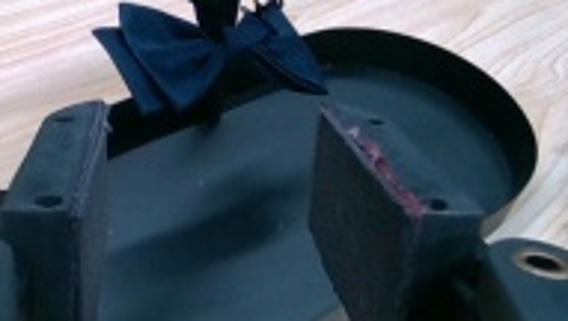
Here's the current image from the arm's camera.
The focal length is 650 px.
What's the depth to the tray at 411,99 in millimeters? Roughly 430 millimetres.
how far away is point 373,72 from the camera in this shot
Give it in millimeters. Depth: 442 millimetres.
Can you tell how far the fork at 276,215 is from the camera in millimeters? I can't see the fork here.
